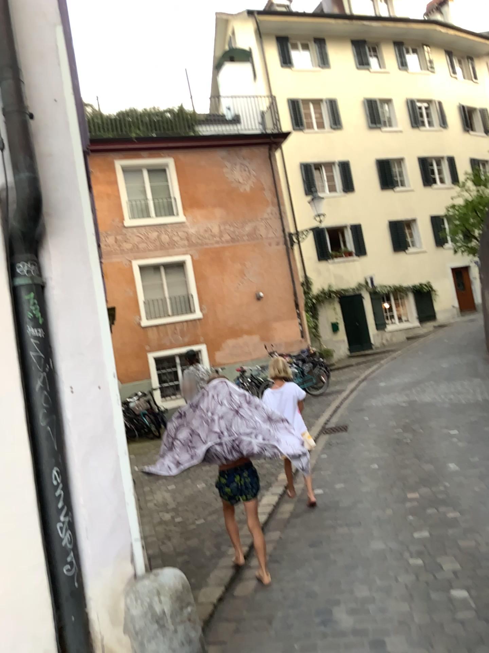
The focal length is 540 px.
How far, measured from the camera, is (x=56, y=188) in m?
2.37

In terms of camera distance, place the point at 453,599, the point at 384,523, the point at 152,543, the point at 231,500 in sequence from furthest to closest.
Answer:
1. the point at 152,543
2. the point at 384,523
3. the point at 231,500
4. the point at 453,599

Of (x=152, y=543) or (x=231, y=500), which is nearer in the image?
(x=231, y=500)

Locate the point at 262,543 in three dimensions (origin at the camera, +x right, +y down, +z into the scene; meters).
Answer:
(0.12, 1.55, 3.83)

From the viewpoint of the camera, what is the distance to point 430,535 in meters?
3.54

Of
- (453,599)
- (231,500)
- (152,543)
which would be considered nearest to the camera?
(453,599)

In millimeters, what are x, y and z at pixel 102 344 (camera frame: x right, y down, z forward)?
(-632, 87, 2381)

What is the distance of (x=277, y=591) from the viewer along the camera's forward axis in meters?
3.13

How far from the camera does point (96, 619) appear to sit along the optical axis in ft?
7.19

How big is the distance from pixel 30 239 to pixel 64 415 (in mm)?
744

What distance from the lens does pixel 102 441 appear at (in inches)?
91.2

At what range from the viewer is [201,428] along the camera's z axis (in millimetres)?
3252

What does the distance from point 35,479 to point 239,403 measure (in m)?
1.46

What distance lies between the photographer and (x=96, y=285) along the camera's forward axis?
2400mm

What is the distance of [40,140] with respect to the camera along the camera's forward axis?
2.35 metres

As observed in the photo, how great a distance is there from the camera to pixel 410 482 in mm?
4633

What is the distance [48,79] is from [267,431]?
7.13 ft

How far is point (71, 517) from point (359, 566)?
6.16ft

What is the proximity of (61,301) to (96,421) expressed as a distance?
0.54m

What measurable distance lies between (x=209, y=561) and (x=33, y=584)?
178 cm

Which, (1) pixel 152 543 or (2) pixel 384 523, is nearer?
(2) pixel 384 523

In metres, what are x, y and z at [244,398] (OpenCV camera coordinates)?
(-0.01, 0.46, 3.42)
